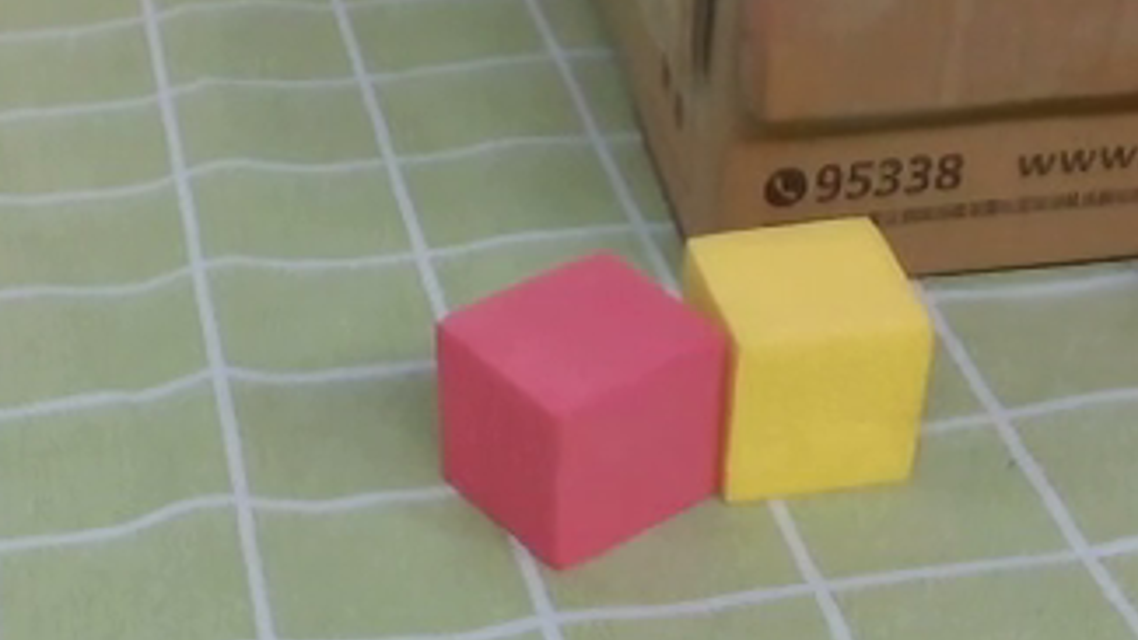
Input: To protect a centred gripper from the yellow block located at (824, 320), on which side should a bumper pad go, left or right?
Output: right
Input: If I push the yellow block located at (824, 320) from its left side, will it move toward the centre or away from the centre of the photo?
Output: away from the centre
